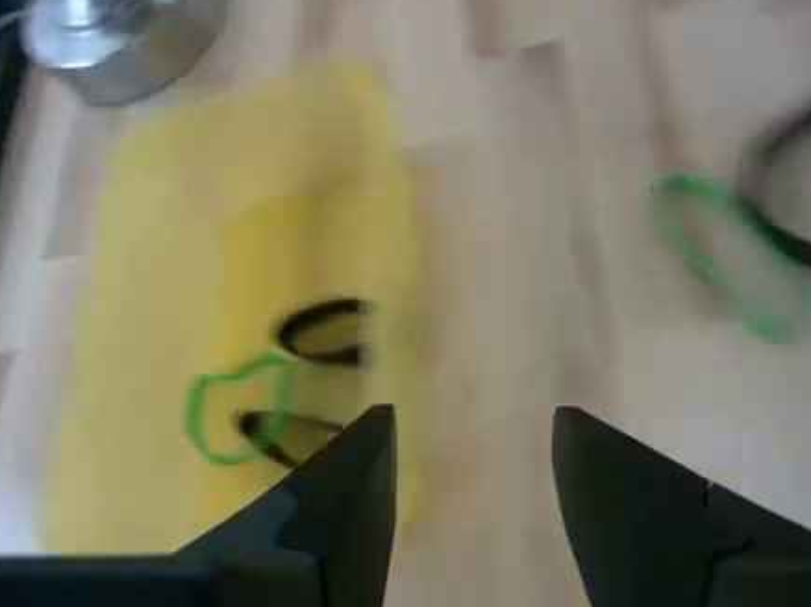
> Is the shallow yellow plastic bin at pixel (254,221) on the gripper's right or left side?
That's left.
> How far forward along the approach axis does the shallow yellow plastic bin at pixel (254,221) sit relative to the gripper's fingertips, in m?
0.209 meters along the approach axis.
